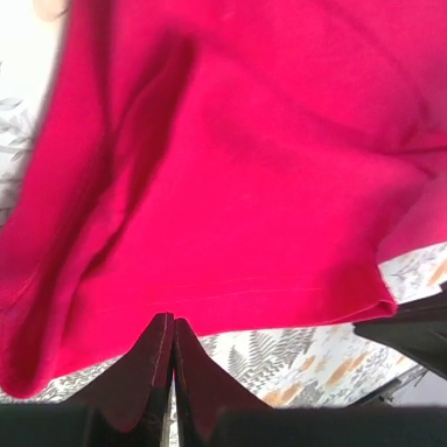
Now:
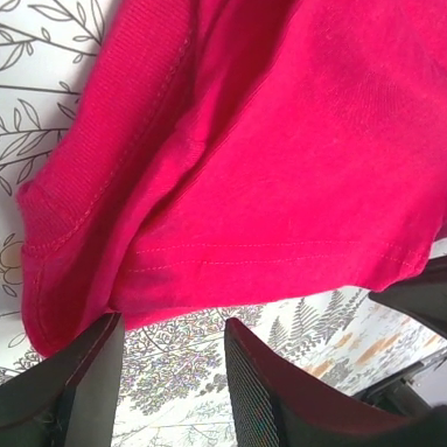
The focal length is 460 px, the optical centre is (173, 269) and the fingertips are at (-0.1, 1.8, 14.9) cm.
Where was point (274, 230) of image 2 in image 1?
[206, 272]
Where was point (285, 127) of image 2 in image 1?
[196, 191]
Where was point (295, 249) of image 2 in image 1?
[229, 286]
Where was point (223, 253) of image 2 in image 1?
[162, 295]
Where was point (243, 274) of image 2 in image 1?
[183, 312]
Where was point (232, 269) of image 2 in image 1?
[172, 306]
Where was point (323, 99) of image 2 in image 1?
[225, 167]
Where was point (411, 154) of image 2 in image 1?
[322, 198]
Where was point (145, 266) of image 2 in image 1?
[92, 311]
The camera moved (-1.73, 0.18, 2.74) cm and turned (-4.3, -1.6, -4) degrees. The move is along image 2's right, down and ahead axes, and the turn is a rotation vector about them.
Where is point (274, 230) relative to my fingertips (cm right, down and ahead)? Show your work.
In image 1: (206, 272)
Lens distortion: small
Without the rotation = (206, 272) rotated by (4.3, 1.6, 4) degrees = (220, 240)
Disparity in x = 220 - 274 = -54 px
Pixels from centre = 220 - 173 = 47 px
Depth = (focal length * move right - pixels from centre * move ahead) / disparity = (460 * (-1.73) - 47 * 2.74) / (-54) = (-795.8 - 128.78) / (-54) = -924.58 / (-54) = 17.1 cm
Right of the camera = (x - centre x) * depth / focal length = (274 - 173) * 17.1 / 460 = 3.8 cm
Down from the camera = (y - centre y) * depth / focal length = (230 - 269) * 17.1 / 460 = -1.4 cm
Offset = (right, down, depth) - fingertips = (3.8, -1.4, 17.1) - (-0.1, 1.8, 14.9) = (3.9, -3.2, 2.2) cm
Would the fingertips close on that exact spot? no
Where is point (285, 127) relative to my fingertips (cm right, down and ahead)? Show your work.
In image 1: (196, 191)
Lens distortion: small
Without the rotation = (196, 191) rotated by (4.3, 1.6, 4) degrees = (216, 157)
Disparity in x = 216 - 285 = -69 px
Pixels from centre = 216 - 173 = 43 px
Depth = (focal length * move right - pixels from centre * move ahead) / disparity = (460 * (-1.73) - 43 * 2.74) / (-69) = (-795.8 - 117.82) / (-69) = -913.62 / (-69) = 13.2 cm
Right of the camera = (x - centre x) * depth / focal length = (285 - 173) * 13.2 / 460 = 3.2 cm
Down from the camera = (y - centre y) * depth / focal length = (127 - 269) * 13.2 / 460 = -4.1 cm
Offset = (right, down, depth) - fingertips = (3.2, -4.1, 13.2) - (-0.1, 1.8, 14.9) = (3.3, -5.9, -1.7) cm
Would the fingertips close on that exact spot? no
